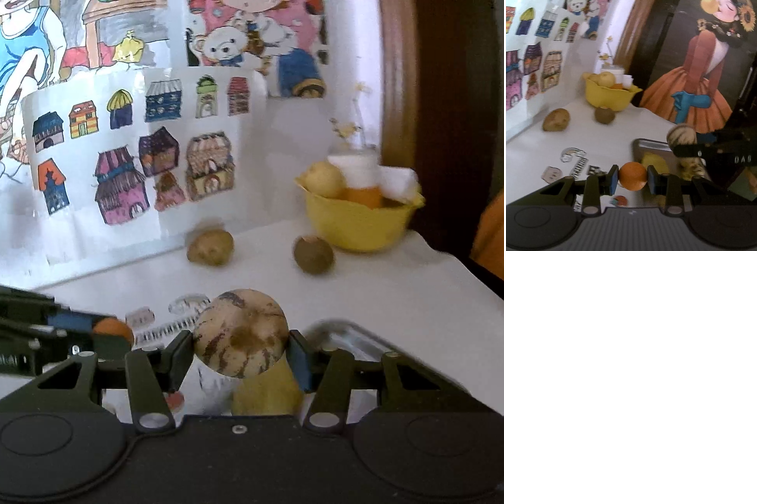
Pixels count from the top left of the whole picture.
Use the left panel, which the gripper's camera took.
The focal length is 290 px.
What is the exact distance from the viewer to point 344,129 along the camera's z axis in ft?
1.48

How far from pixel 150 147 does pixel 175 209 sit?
104 mm

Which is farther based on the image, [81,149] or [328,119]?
[328,119]

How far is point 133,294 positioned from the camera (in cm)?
37.4

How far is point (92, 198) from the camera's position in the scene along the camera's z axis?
1.189 feet

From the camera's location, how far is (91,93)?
0.956ft

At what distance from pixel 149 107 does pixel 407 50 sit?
0.43 m

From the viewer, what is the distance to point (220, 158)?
43.0cm

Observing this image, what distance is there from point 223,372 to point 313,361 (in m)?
0.04

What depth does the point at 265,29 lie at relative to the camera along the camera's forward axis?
1.177 feet

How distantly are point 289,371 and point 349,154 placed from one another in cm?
31.6

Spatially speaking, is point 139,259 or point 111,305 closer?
point 111,305

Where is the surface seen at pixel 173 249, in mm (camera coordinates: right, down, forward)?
(-129, -5, 465)

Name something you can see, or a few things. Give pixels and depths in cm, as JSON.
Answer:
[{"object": "round striped melon", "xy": [240, 339], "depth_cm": 12.1}, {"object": "orange", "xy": [112, 329], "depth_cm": 17.4}]

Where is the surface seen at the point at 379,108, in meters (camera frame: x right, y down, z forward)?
(0.237, -0.267, 0.454)

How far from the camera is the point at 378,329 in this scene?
1.002ft

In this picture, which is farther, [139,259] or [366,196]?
[139,259]

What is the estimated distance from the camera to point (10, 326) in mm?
112
